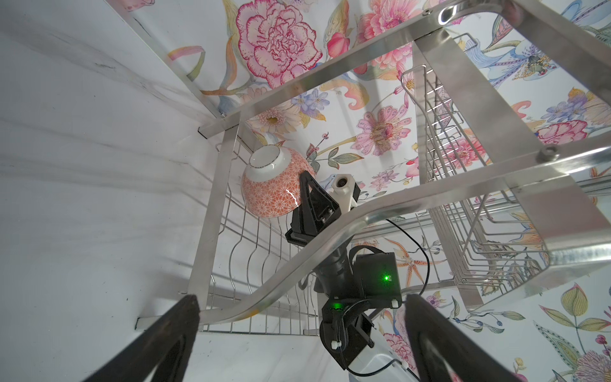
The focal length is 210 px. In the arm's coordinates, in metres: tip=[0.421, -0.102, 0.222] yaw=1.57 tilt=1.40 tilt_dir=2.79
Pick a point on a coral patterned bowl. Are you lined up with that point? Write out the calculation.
Coral patterned bowl: pixel (277, 165)
Where the gripper would land if lowered vertically: (60, 341)
Offset right in the picture ≈ 0.069 m
Offset up in the picture ≈ 0.184 m
Picture right, in the arm's axes = (cos(yaw), sin(yaw)) = (cos(1.57), sin(1.57)) = (0.001, 1.000)
Picture up, in the arm's axes = (-sin(yaw), cos(yaw)) = (-1.000, 0.001)
Move = offset right × picture right + offset up × picture up = 0.069 × (0.001, 1.000) + 0.184 × (-1.000, 0.001) = (-0.184, 0.069) m
Goal = tip + move = (0.421, -0.102) + (-0.184, 0.069) = (0.237, -0.033) m
Distance to move = √((-0.184)² + 0.069²) = 0.197 m
Lined up (within 0.02 m)? 0.197 ≥ 0.02, so no
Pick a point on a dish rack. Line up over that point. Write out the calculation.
Dish rack: pixel (516, 182)
Where the gripper would land if lowered vertically: (60, 341)
Offset right in the picture ≈ 0.057 m
Offset up in the picture ≈ 0.065 m
Picture right, in the arm's axes = (cos(yaw), sin(yaw)) = (cos(1.57), sin(1.57)) = (0.001, 1.000)
Picture up, in the arm's axes = (-sin(yaw), cos(yaw)) = (-1.000, 0.001)
Move = offset right × picture right + offset up × picture up = 0.057 × (0.001, 1.000) + 0.065 × (-1.000, 0.001) = (-0.065, 0.057) m
Goal = tip + move = (0.421, -0.102) + (-0.065, 0.057) = (0.356, -0.045) m
Distance to move = √((-0.065)² + 0.057²) = 0.086 m
Lined up before the move (within 0.02 m)? 0.086 ≥ 0.02, so no
